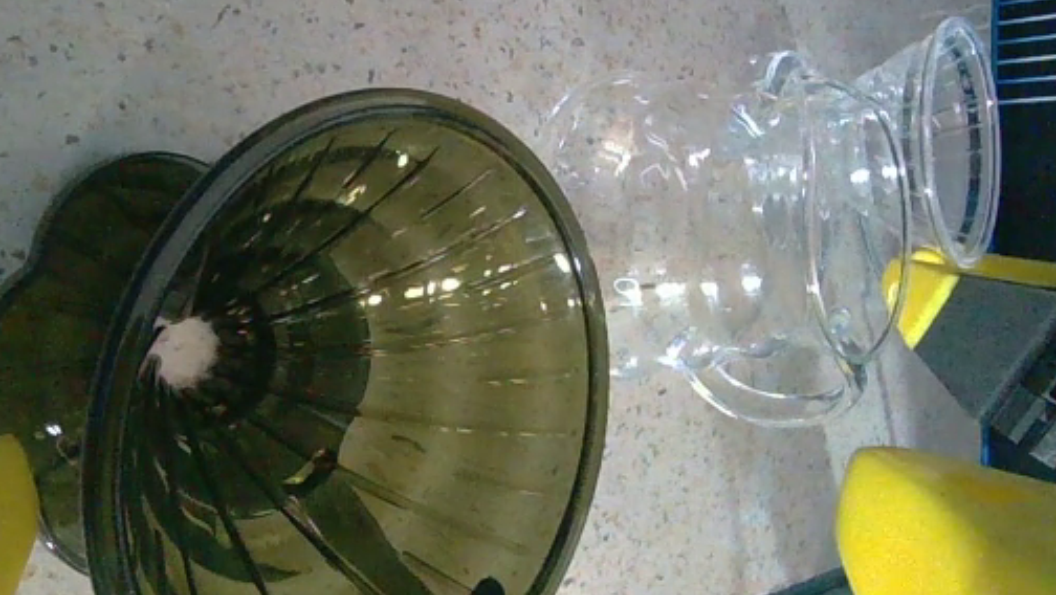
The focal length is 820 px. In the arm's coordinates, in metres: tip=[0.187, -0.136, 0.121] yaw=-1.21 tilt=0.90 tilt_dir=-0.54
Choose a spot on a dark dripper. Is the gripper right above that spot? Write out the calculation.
Dark dripper: at (359, 397)
Spot straight below the gripper: (82, 366)
Error right in the picture: about 0.052 m
Error up in the picture: about -0.010 m
Picture right, in the arm's axes = (cos(yaw), sin(yaw)) = (cos(-1.21), sin(-1.21)) = (0.353, -0.936)
Picture up, in the arm's axes = (-sin(yaw), cos(yaw)) = (0.936, 0.353)
Move = error right * picture right + error up * picture up = 0.052 * (0.353, -0.936) + (-0.010) * (0.936, 0.353) = (0.009, -0.052) m
Goal = tip + move = (0.187, -0.136) + (0.009, -0.052) = (0.196, -0.188) m
Length of the move = sqrt(0.009^2 + (-0.052)^2) = 0.053 m
Lined up (within 0.02 m)? 0.053 >= 0.02, so no
